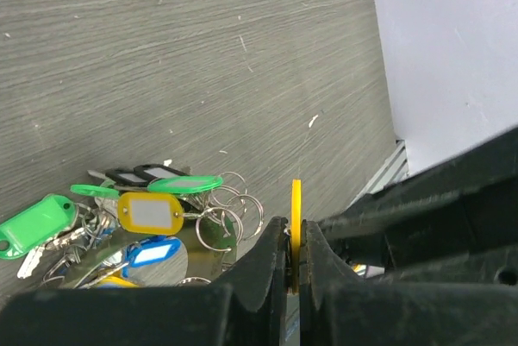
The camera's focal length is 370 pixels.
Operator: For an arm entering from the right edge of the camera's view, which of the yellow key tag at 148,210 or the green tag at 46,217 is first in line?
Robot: the yellow key tag
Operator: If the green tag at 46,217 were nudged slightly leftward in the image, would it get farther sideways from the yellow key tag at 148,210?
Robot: yes
